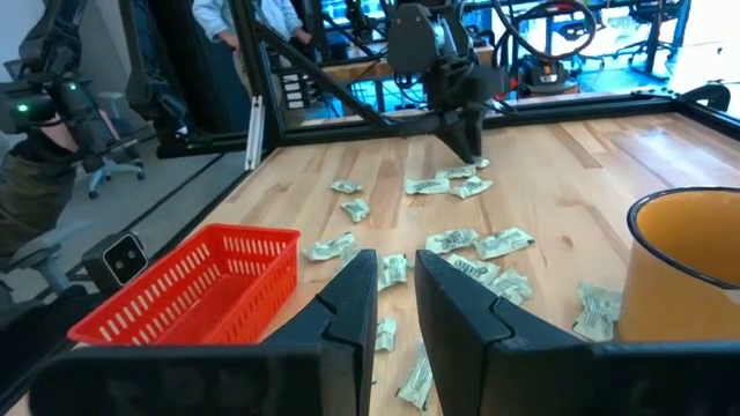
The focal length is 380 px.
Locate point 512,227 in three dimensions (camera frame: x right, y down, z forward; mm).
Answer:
(153, 22, 398)

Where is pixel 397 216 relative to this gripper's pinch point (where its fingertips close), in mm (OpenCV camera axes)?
(25, -6, 346)

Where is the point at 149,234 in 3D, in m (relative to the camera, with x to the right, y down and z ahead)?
(-1.303, 0.168, 2.248)

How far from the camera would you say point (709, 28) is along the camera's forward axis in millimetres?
3181

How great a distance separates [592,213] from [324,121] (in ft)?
1.87

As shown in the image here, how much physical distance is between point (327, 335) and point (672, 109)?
0.78m

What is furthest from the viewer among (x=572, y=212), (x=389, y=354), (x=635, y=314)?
(x=572, y=212)

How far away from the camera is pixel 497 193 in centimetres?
46.7

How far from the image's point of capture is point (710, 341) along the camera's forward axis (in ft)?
0.62

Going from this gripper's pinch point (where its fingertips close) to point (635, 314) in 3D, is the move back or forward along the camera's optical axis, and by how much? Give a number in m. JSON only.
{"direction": "forward", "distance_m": 0.119}

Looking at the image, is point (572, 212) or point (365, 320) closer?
point (365, 320)

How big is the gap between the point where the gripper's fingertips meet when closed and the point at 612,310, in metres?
0.24

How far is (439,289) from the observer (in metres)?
0.08

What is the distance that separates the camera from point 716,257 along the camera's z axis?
24.1 cm

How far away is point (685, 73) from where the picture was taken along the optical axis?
2.94 m

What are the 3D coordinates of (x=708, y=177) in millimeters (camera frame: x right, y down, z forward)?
(389, -33, 427)

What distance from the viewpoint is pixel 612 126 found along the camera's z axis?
60.6 centimetres

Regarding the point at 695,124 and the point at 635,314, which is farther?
the point at 695,124

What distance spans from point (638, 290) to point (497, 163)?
0.34m

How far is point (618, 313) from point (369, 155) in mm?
452

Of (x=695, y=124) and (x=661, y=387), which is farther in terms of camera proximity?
(x=695, y=124)

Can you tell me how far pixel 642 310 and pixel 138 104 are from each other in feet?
2.70

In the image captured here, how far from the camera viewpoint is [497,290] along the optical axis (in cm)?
30.9

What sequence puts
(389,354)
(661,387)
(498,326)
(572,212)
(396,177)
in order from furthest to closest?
(396,177) > (572,212) > (389,354) > (498,326) > (661,387)

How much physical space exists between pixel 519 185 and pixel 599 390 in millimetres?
472

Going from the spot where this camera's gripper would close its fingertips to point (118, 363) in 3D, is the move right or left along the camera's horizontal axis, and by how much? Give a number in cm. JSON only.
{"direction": "left", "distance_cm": 3.3}

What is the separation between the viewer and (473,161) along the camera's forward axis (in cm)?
55.8
